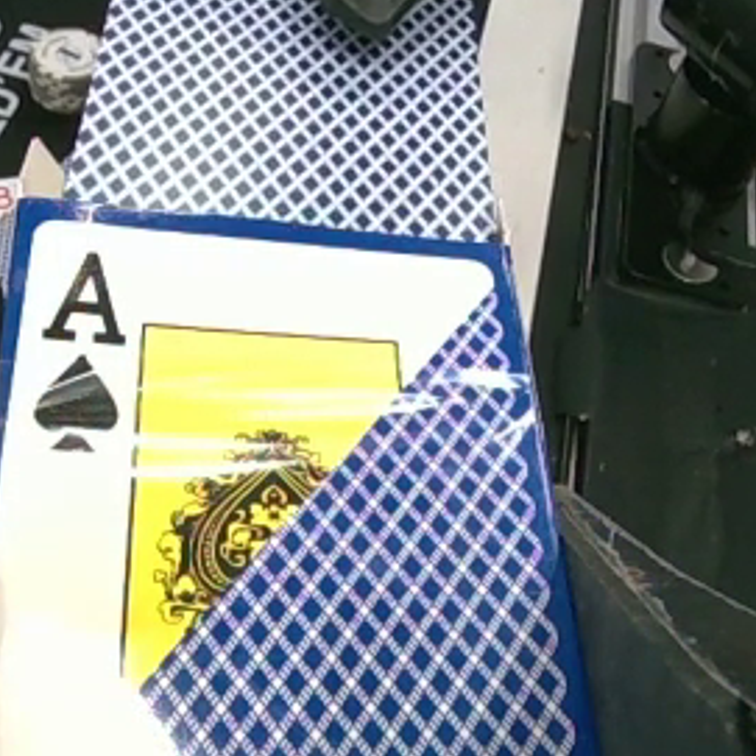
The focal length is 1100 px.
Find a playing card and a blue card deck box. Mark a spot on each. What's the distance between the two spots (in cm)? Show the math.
Playing card: pixel (277, 85), depth ≈ 17.2 cm
Blue card deck box: pixel (277, 617), depth ≈ 9.6 cm
Gap in the image plane ≈ 6.7 cm
Depth gap = 17.2 − 9.6 = 7.6 cm
Total distance = √(gap in the image plane² + depth gap²) = √(6.7² + 7.6²) = 10.1 cm
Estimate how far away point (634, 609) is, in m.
0.108
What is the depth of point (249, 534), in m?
0.118
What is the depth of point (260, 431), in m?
0.136
